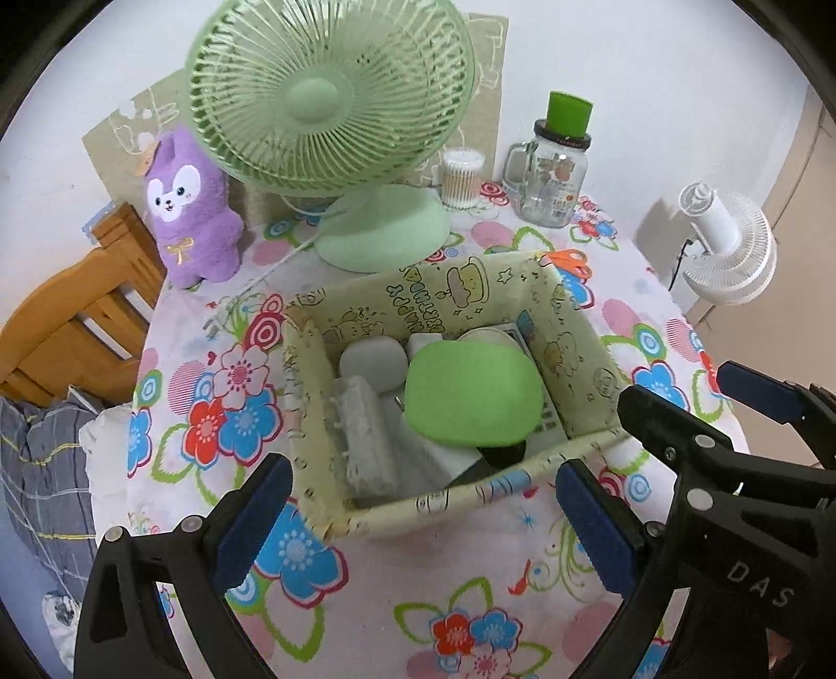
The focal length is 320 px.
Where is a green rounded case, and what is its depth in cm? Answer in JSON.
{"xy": [473, 397], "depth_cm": 20.5}
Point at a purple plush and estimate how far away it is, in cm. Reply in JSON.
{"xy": [191, 204], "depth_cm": 26.8}
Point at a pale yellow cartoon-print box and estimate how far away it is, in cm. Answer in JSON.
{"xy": [471, 285], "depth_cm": 23.4}
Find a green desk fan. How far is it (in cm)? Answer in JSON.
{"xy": [335, 105], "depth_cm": 14.8}
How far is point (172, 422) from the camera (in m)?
0.26
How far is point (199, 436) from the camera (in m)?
0.26
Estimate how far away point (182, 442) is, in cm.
25.3
